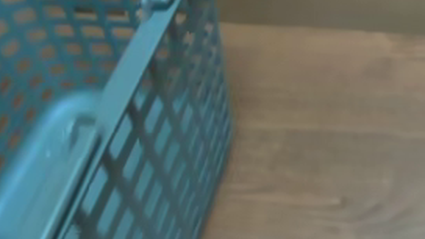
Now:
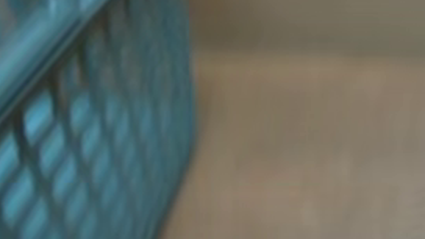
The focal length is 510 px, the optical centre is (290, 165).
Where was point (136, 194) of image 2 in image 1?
out of view
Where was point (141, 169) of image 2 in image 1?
[172, 213]
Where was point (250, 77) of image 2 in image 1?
[286, 59]
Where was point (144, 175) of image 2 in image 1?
[176, 216]
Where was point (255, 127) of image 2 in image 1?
[291, 126]
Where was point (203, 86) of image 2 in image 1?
[236, 70]
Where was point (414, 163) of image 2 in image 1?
out of view
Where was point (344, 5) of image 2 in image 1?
out of view
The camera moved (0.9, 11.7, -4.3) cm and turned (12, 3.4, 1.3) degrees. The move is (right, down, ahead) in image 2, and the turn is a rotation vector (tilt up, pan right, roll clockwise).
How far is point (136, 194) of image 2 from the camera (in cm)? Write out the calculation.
Same point in image 1: out of view, so can't triangulate
Estimated depth ~ 41.2 cm
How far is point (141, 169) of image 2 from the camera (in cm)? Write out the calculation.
Same point in image 1: (172, 213)
Lens distortion: small
Corrected for the turn = (172, 213) rotated by (-12, -3.4, -1.3) degrees = (136, 330)
Parallax in y = 330 - 169 = 161 px
Pixels from centre = 330 - 165 = 165 px
Depth = (focal length * move down - pixels from centre * move ahead) / parallax = (510 * 11.7 - 165 * (-4.3)) / 161 = (5967 - (-709.5)) / 161 = 6676.5 / 161 = 41.5 cm
